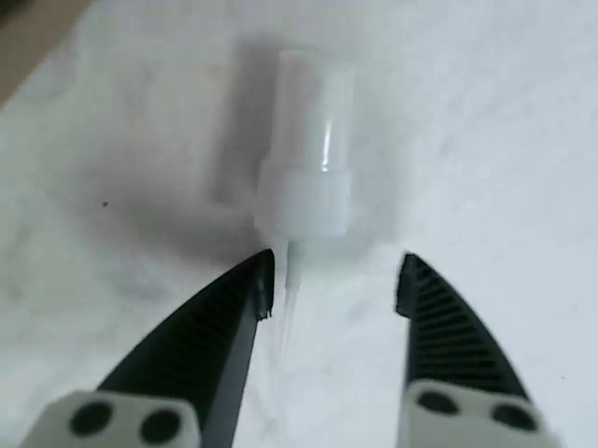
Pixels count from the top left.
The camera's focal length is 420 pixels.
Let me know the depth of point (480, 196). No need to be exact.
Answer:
Approximately 15 cm.
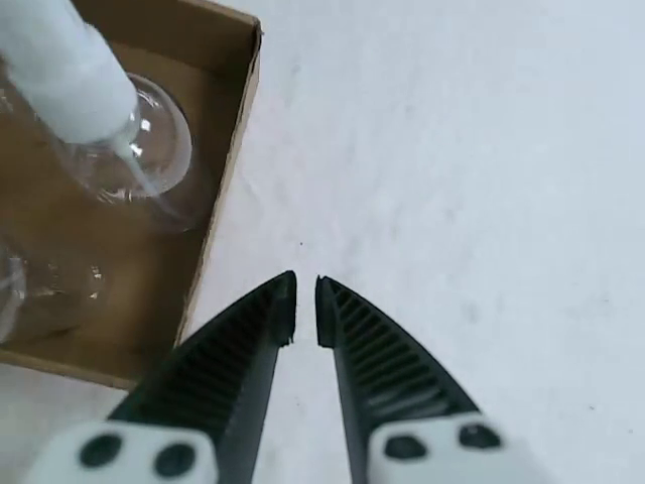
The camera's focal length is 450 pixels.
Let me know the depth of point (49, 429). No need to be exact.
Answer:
Approximately 21 cm.
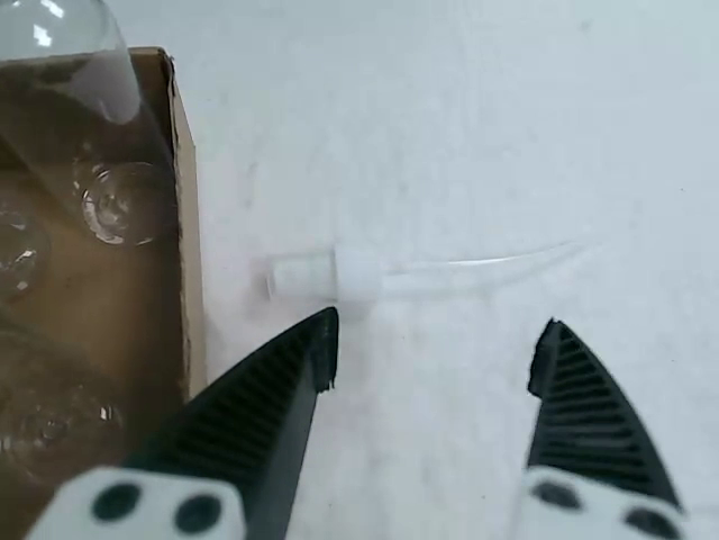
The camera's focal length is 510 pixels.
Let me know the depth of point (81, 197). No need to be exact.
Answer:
Approximately 21 cm.
